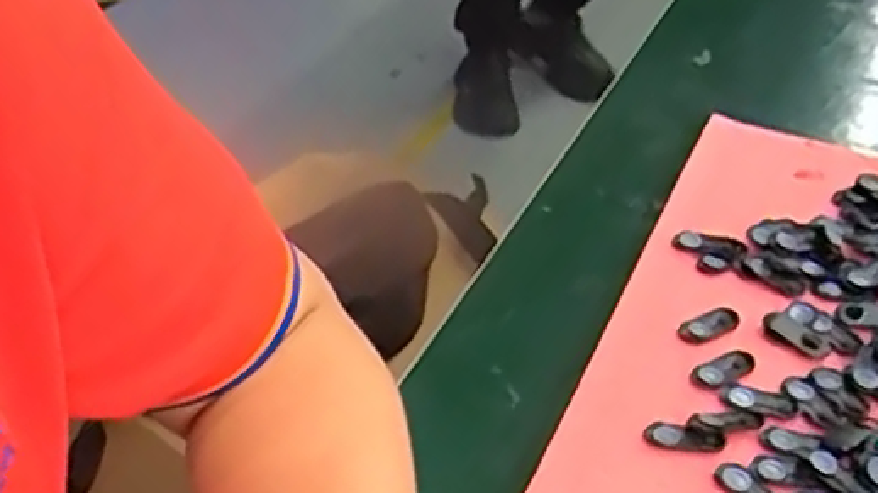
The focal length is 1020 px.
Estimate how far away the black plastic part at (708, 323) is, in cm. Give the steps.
Opposite edges: (680, 339), (738, 313)
True span ≈ 2.8 cm
Apparent span = √((738 − 680)² + (339 − 313)²) = 64 px
Depth = focal length × true span / apparent span = 1020 × 2.8 / 64 = 44.6 cm
